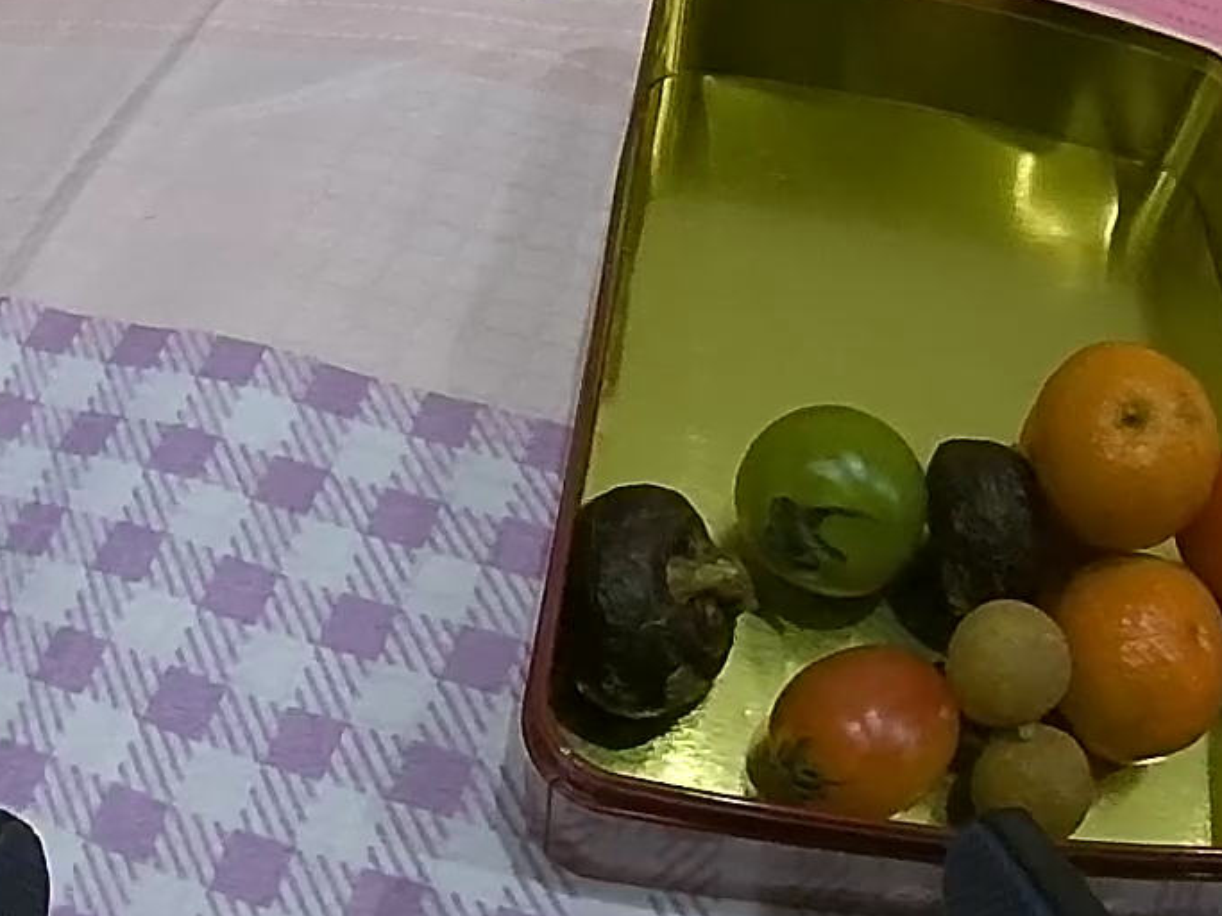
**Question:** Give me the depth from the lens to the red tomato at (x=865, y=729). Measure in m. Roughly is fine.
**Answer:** 0.17

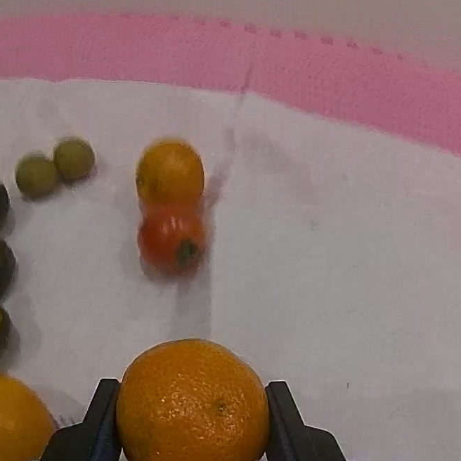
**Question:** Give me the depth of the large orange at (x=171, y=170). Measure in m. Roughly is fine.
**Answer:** 0.20

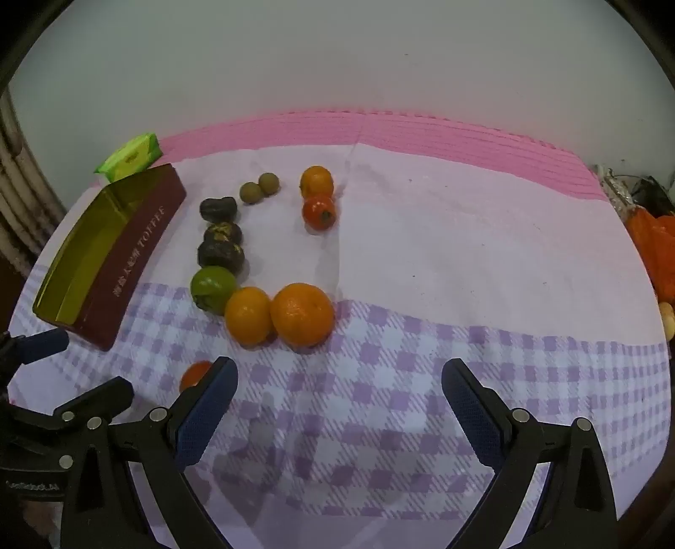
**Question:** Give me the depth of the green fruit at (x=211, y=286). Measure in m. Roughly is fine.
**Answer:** 0.17

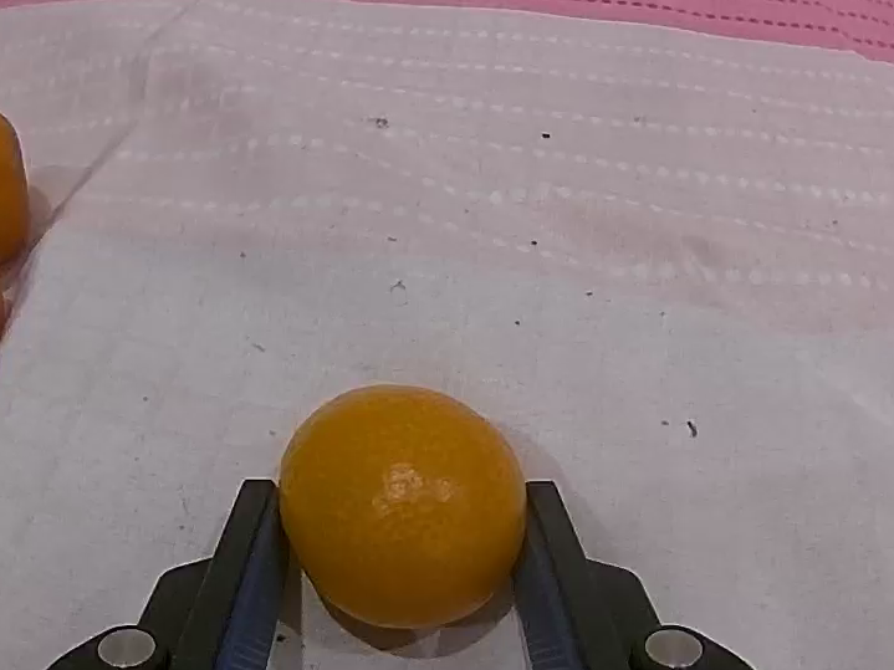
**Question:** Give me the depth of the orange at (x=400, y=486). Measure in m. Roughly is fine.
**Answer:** 0.10

